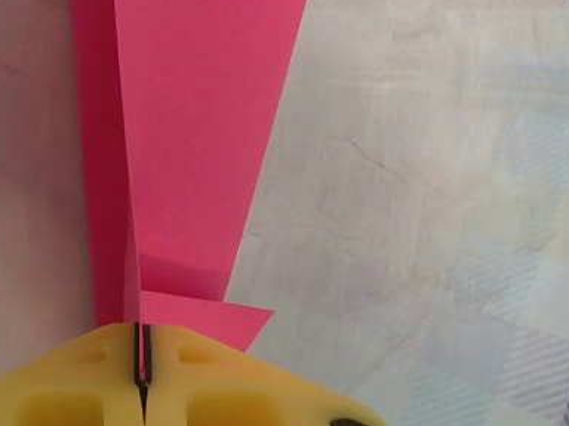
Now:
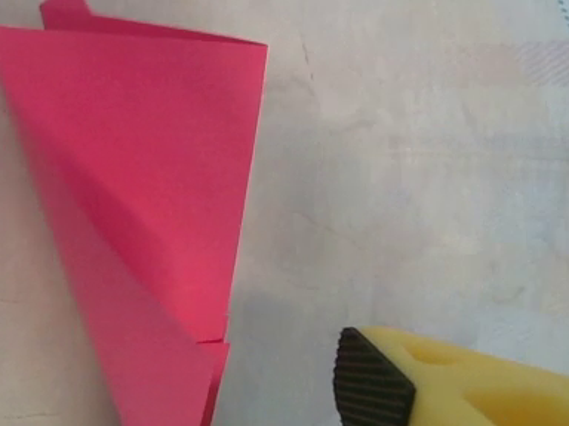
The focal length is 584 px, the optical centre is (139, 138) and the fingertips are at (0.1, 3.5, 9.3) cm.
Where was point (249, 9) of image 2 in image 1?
out of view
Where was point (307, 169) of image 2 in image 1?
[363, 80]
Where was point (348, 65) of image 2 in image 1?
out of view
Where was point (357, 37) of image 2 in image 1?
out of view
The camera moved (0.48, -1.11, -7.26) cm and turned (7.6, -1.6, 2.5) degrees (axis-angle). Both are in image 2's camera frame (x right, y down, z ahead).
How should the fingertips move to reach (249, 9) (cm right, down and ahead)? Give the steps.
Match in image 1: out of view, so can't triangulate
Estimated depth: about 24.8 cm
Right of the camera = (x - centre x) * depth / focal length = (249 - 139) * 24.8 / 584 = 4.7 cm
Down from the camera = (y - centre y) * depth / focal length = (9 - 138) * 24.8 / 584 = -5.5 cm
Offset = (right, down, depth) - fingertips = (4.7, -5.5, 24.8) - (0.1, 3.5, 9.3) = (4.6, -9.0, 15.5) cm
Would closing now pinch that exact spot? no
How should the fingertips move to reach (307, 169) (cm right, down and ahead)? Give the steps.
Match in image 1: (363, 80)
Lens distortion: small
Without the rotation = (363, 80) rotated by (-7.6, 1.6, -2.5) degrees = (380, 147)
Parallax in x = 380 - 307 = 73 px
Pixels from centre = 380 - 139 = 241 px
Depth = (focal length * move right - pixels from centre * move ahead) / parallax = (584 * 0.48 - 241 * (-7.26)) / 73 = (280.32 - (-1749.66)) / 73 = 2029.98 / 73 = 27.8 cm
Right of the camera = (x - centre x) * depth / focal length = (307 - 139) * 27.8 / 584 = 8.0 cm
Down from the camera = (y - centre y) * depth / focal length = (169 - 138) * 27.8 / 584 = 1.5 cm
Offset = (right, down, depth) - fingertips = (8.0, 1.5, 27.8) - (0.1, 3.5, 9.3) = (7.9, -2.0, 18.5) cm
Would closing now pinch that exact spot? no
